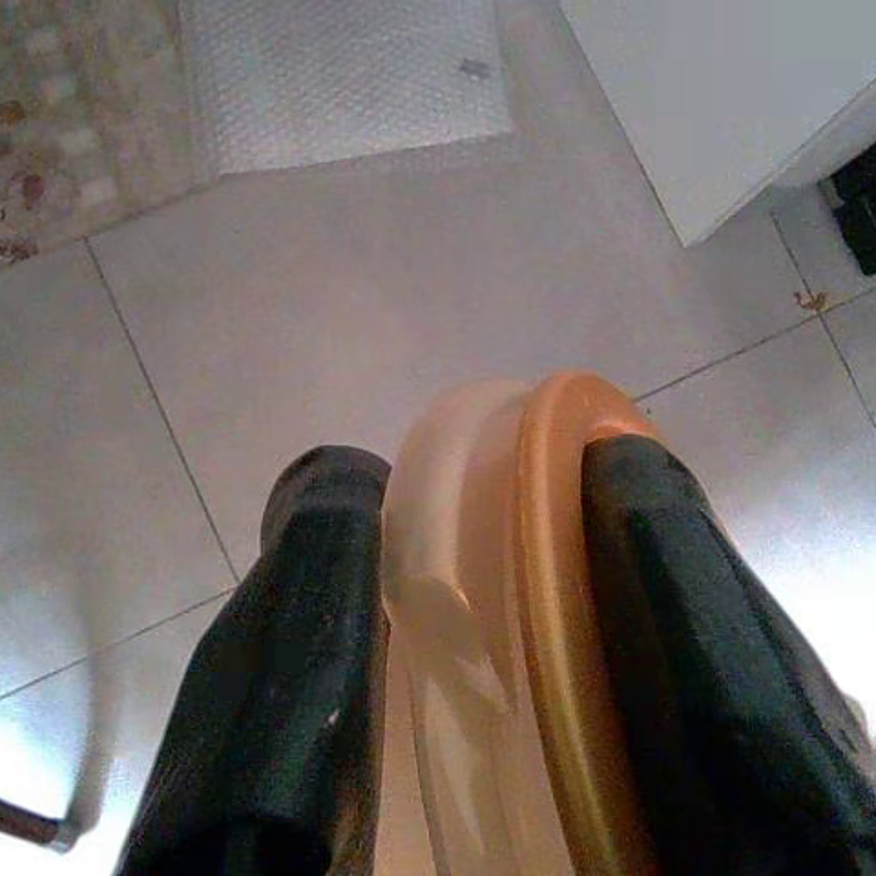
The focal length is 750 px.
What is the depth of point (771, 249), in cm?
71.3
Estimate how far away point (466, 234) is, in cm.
69.5
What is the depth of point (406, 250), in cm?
69.1
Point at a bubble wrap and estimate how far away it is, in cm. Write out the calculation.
Pixel: (298, 81)
Edge pixels: (190, 90), (498, 55)
Span in the image = √((498 − 190)² + (90 − 55)²) = 310 px
Real span ≈ 29.0 cm
Depth = focal length × real span ÷ span in the image = 750 × 29.0 ÷ 310 = 70.2 cm
